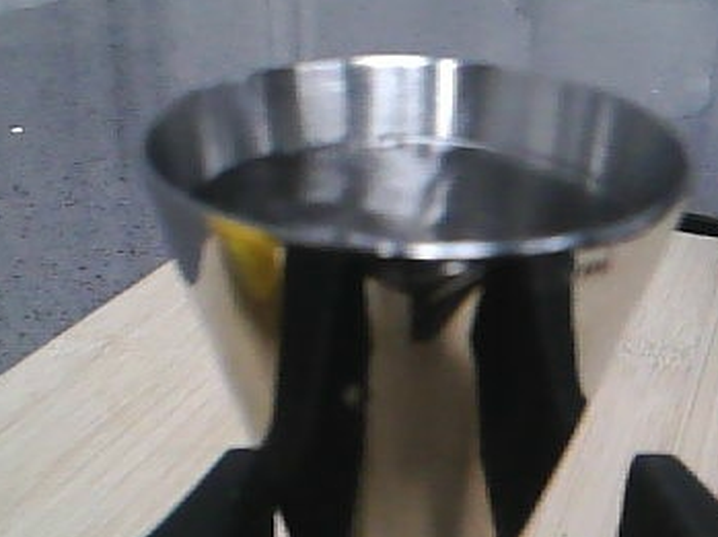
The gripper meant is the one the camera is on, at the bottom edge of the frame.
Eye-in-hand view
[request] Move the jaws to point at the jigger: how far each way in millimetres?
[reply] Left: 4 millimetres, up: 38 millimetres
